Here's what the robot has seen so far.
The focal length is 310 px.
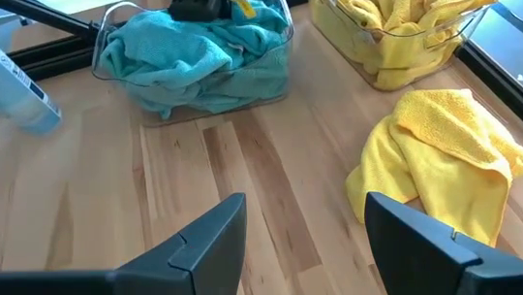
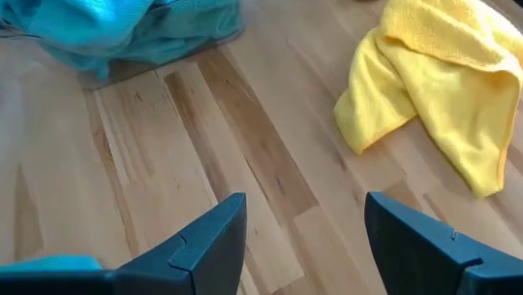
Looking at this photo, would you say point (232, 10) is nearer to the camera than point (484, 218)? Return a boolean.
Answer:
false
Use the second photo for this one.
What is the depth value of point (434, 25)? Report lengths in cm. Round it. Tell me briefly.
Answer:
I'd estimate 32cm.
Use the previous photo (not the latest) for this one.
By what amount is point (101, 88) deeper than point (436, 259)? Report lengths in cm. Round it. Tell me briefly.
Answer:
Around 47cm, I think.
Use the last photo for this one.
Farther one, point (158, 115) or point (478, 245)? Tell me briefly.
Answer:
The more distant is point (158, 115).
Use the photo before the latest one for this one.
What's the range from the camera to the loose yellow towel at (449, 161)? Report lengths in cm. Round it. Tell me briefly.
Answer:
Depth: 35cm.
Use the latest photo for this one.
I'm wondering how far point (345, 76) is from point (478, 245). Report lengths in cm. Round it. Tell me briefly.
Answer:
It comes to 31cm.
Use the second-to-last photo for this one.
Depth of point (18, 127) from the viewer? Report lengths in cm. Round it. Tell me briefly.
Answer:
Maybe 51cm.
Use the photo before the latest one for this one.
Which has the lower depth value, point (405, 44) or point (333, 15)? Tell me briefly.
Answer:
The closer one is point (405, 44).
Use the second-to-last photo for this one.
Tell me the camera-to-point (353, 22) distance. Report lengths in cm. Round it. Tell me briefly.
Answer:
Depth: 41cm.
